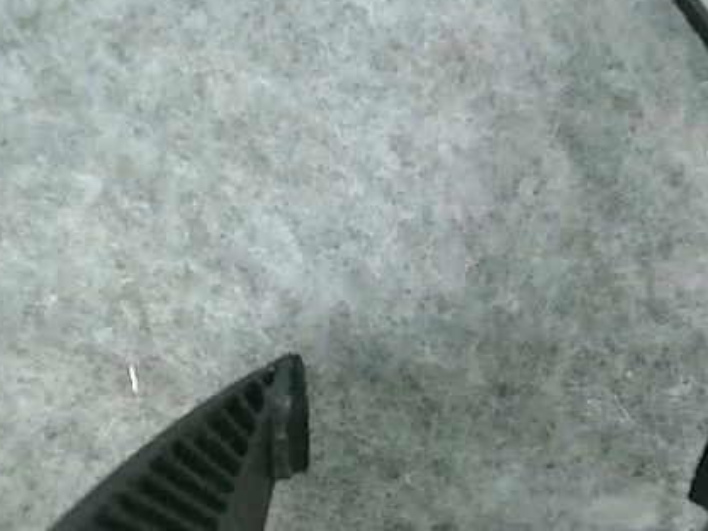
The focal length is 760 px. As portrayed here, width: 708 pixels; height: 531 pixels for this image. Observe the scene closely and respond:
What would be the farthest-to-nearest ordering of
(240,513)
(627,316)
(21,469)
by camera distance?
(627,316), (21,469), (240,513)

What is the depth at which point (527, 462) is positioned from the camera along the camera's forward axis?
5.69 inches

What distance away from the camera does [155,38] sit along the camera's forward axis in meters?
0.14

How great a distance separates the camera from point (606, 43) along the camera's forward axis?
15.1 cm

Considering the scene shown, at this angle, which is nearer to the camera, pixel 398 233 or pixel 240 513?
pixel 240 513

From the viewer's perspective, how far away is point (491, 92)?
146 mm

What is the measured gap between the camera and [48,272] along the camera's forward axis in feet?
0.43

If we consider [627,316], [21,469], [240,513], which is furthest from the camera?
[627,316]

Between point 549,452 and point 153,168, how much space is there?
0.09m

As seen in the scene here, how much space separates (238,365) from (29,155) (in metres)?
0.05

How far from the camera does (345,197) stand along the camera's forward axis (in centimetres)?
14.0

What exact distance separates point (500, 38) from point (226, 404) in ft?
0.28

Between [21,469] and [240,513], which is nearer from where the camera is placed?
[240,513]

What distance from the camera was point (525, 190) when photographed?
0.15 meters

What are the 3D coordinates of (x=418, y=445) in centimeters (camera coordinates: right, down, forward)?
(1.2, 3.3, 14.1)

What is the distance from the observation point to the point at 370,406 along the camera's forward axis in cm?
13.9

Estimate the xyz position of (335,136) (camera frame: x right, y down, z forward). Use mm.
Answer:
(-3, -24, 140)

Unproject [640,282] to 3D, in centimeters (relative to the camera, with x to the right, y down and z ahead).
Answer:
(5.7, 0.3, 15.0)

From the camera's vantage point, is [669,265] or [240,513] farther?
[669,265]

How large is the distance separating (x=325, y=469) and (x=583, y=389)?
0.05 meters

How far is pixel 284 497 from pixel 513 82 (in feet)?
0.29

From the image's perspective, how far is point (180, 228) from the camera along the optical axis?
0.13 meters

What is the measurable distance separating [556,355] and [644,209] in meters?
0.03
